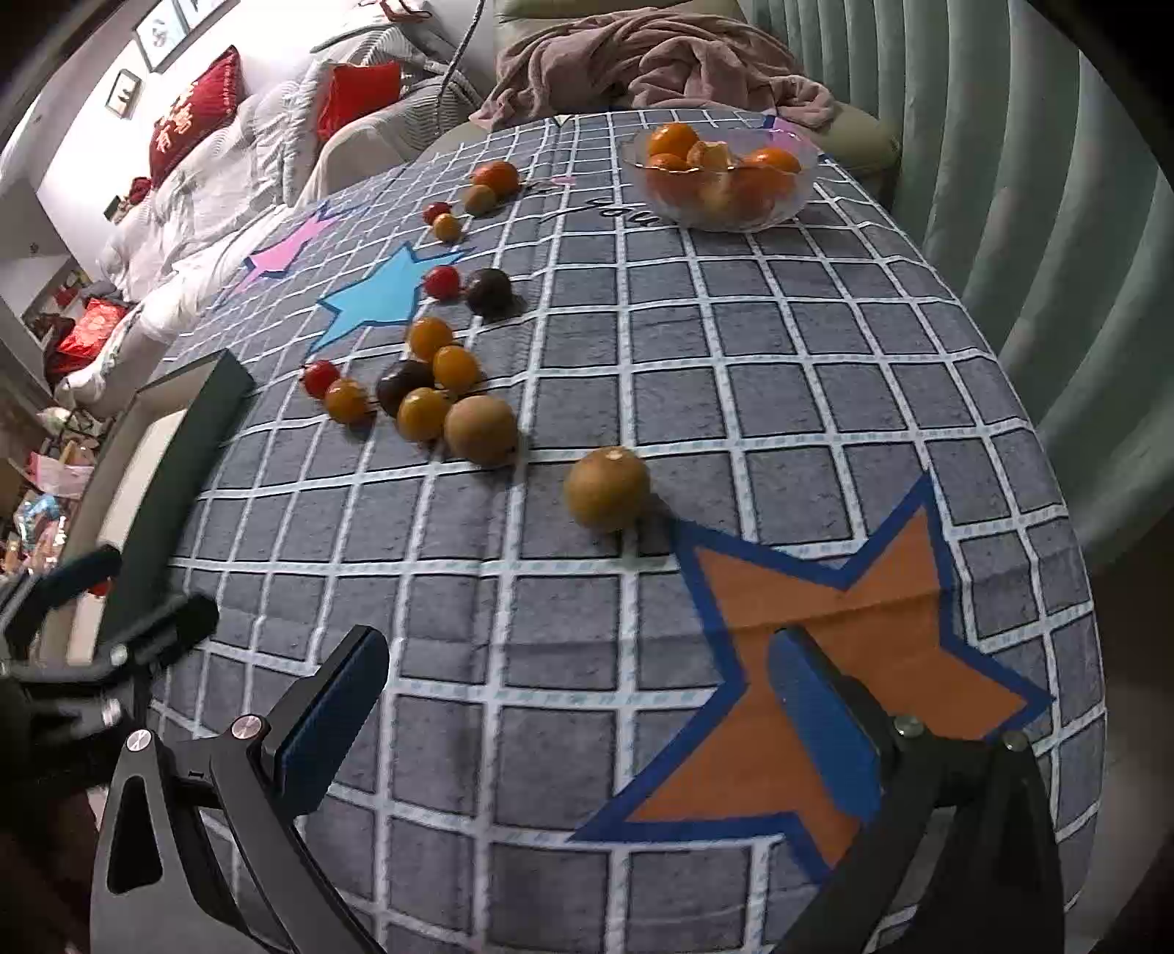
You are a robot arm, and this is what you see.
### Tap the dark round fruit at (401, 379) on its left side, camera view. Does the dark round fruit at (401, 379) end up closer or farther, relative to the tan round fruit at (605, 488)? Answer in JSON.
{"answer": "closer"}

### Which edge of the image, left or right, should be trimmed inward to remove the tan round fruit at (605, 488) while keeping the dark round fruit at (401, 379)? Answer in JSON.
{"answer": "right"}

